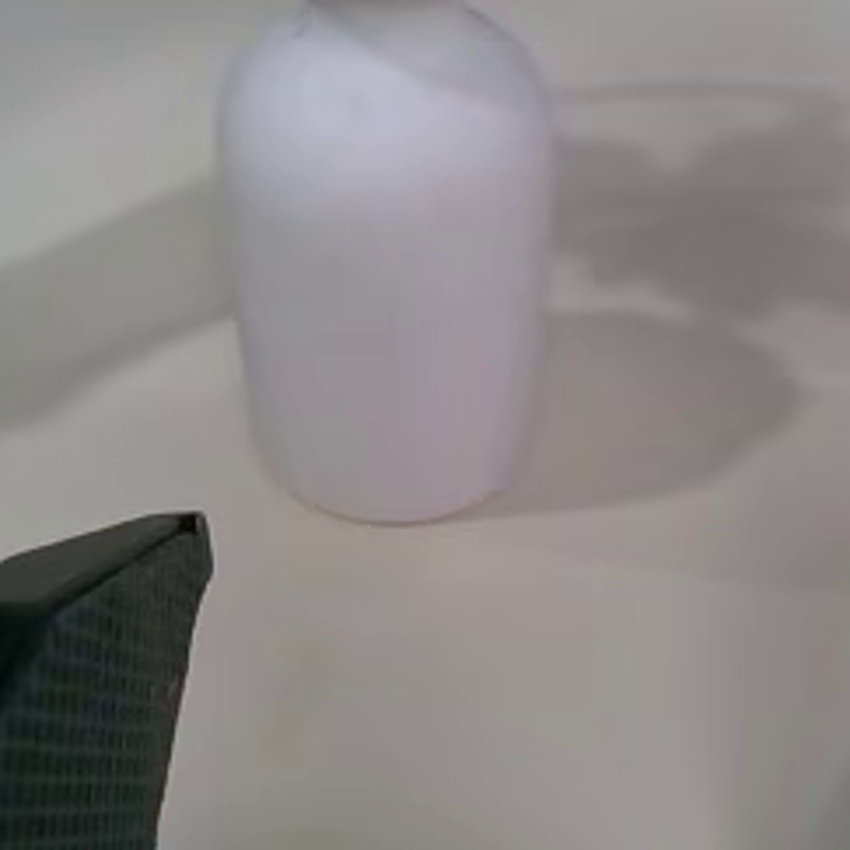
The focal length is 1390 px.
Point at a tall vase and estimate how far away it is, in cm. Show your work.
Position in the image: (390, 134)
Opposite edges: (225, 208), (550, 208)
Size in the image = 550 - 225 = 325 px
Physical size ≈ 7.1 cm
Distance from the camera = focal length * physical size / size in the image = 1390 * 7.1 / 325 = 30.4 cm
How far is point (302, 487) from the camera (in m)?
0.34
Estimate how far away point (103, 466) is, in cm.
35.0
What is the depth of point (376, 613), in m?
0.32
